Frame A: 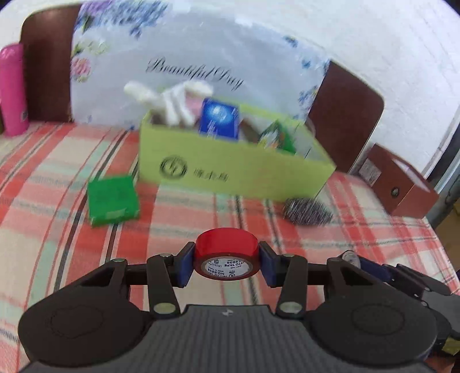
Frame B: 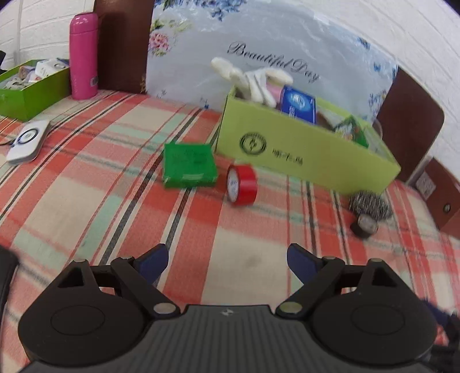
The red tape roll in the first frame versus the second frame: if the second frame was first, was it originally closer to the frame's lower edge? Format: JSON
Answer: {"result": "no"}
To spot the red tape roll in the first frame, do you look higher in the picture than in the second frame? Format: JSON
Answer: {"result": "no"}
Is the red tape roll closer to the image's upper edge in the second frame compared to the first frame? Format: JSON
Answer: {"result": "yes"}
